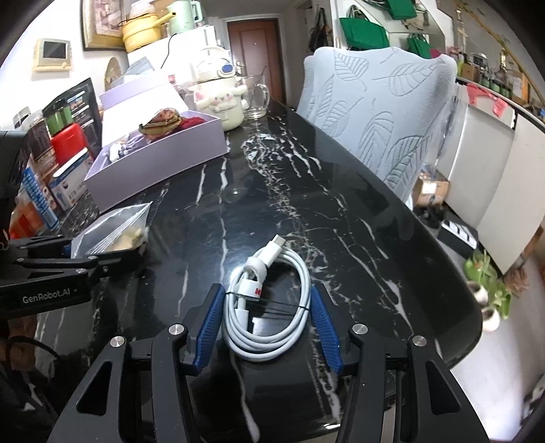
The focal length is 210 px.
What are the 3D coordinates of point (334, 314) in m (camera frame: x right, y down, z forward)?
(0.030, 0.037, 0.088)

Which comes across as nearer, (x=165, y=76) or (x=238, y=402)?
(x=238, y=402)

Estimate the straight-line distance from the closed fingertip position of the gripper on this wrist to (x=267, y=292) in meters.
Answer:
0.006

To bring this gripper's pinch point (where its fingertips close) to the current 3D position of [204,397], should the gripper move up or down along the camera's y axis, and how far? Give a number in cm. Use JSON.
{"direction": "down", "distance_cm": 5.6}

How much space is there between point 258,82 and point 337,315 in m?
0.49

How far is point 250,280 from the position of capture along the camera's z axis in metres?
0.12

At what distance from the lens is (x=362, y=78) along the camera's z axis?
1.124 feet

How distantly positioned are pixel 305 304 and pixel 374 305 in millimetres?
47

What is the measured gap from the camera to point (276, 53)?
9.153 ft

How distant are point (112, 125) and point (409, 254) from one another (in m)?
0.62

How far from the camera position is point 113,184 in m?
0.23

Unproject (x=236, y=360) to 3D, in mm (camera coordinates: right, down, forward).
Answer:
(-18, 73, 103)

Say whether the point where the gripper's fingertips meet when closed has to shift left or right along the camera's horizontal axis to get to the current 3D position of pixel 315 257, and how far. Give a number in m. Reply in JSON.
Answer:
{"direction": "right", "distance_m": 0.034}

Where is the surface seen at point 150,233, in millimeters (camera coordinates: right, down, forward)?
(-120, 1, 190)

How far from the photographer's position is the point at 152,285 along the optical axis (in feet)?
0.48

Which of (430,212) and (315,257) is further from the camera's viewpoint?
(430,212)

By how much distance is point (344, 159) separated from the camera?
26.2 cm

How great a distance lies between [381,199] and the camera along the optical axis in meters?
0.19

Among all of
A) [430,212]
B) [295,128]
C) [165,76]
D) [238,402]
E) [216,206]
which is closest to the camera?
[238,402]

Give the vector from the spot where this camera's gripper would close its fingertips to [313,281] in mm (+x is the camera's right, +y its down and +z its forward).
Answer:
(29, -4, 8)

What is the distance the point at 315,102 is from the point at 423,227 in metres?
0.49

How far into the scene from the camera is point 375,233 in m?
0.16

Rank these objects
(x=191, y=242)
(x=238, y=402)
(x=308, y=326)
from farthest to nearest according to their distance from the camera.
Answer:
(x=191, y=242) → (x=308, y=326) → (x=238, y=402)

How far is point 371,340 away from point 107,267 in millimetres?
164

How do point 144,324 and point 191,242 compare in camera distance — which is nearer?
point 144,324

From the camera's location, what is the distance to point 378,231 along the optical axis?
0.534ft

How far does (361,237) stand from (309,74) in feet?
3.34
